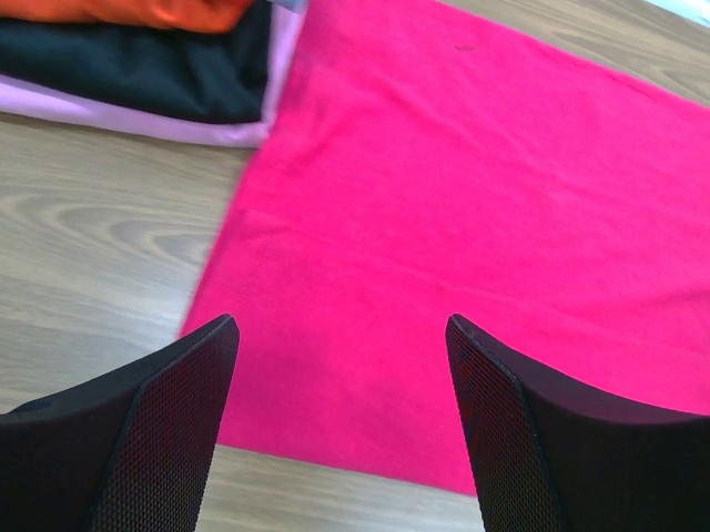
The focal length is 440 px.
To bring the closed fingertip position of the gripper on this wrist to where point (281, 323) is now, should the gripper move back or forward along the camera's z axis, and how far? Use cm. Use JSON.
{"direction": "forward", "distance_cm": 8.9}

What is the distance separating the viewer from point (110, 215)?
0.770ft

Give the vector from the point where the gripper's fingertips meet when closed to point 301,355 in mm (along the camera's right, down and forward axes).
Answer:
(-25, 27, 88)

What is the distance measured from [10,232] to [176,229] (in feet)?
0.268

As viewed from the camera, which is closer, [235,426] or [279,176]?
[235,426]

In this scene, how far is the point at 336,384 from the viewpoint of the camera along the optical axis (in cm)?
23.7

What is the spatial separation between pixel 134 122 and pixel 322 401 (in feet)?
0.589

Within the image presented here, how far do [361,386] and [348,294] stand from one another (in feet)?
0.170

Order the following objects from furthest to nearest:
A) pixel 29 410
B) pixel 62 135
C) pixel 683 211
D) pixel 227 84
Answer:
pixel 683 211
pixel 62 135
pixel 227 84
pixel 29 410

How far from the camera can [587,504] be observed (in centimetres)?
6.2

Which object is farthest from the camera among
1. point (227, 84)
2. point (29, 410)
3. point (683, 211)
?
point (683, 211)

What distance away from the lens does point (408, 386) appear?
24.5 cm

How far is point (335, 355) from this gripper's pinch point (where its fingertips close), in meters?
0.096

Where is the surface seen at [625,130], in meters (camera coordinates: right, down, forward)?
(0.200, -0.106, 0.322)

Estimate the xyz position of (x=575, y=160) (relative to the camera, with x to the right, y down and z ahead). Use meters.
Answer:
(0.154, -0.079, 0.305)

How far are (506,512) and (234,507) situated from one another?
169 millimetres

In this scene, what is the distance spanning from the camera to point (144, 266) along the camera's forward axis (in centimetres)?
23.3

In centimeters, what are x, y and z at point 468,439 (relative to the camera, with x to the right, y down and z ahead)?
(3.1, 4.8, 12.2)

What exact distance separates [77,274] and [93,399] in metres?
0.178

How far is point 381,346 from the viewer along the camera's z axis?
24.7cm

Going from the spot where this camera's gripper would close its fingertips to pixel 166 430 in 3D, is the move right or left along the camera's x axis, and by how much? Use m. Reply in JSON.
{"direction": "left", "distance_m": 0.036}

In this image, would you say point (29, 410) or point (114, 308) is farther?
point (114, 308)

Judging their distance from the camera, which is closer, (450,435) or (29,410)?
(29,410)

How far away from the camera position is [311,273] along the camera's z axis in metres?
0.248

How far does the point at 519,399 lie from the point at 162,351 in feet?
0.277

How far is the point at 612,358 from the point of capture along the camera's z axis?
0.275m

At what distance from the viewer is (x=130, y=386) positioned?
8.6cm
